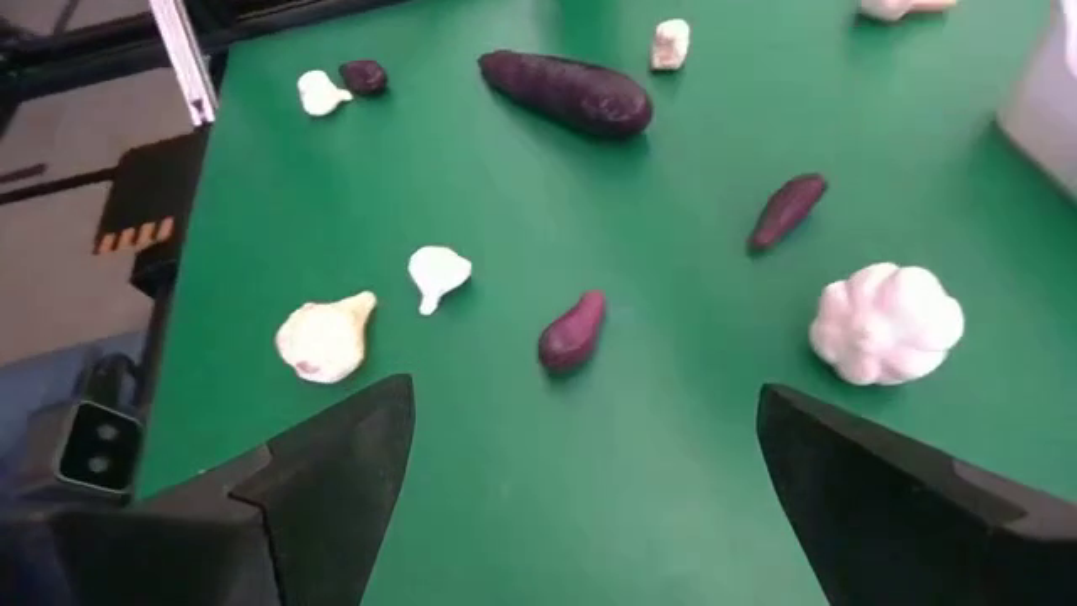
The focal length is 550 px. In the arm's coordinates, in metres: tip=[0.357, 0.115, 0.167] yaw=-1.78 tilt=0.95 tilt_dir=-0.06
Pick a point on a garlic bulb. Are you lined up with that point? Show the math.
Garlic bulb: pixel (323, 329)
Going straight down, the gripper lands at: (640, 544)
Offset right in the image: about -0.155 m
Offset up in the image: about 0.103 m
Image right, in the arm's axes = (cos(yaw), sin(yaw)) = (cos(-1.78), sin(-1.78)) = (-0.208, -0.978)
Image up, in the arm's axes = (-sin(yaw), cos(yaw)) = (0.978, -0.208)
Move = offset right * image right + offset up * image up = -0.155 * (-0.208, -0.978) + 0.103 * (0.978, -0.208) = (0.133, 0.130) m
New position = tip + move = (0.357, 0.115) + (0.133, 0.130) = (0.490, 0.245) m
Length of the move = sqrt(0.133^2 + 0.130^2) = 0.186 m
Lined up (within 0.02 m)? 0.186 >= 0.02, so no
